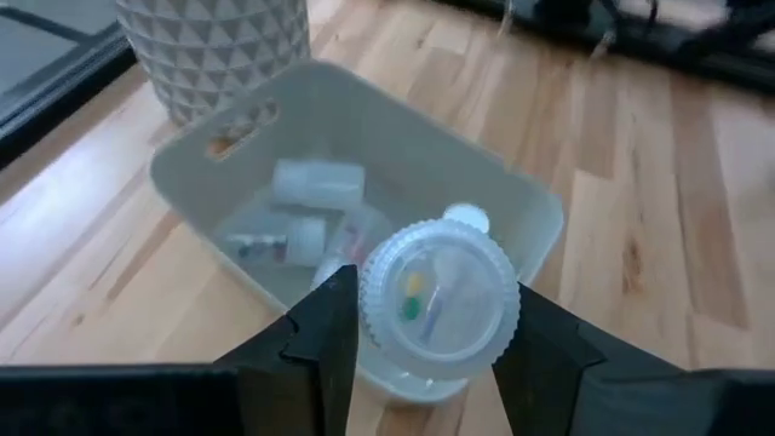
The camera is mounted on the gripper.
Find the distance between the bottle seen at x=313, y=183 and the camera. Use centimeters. About 27.1 centimetres.
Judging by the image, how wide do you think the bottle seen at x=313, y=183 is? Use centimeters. About 3.3 centimetres.
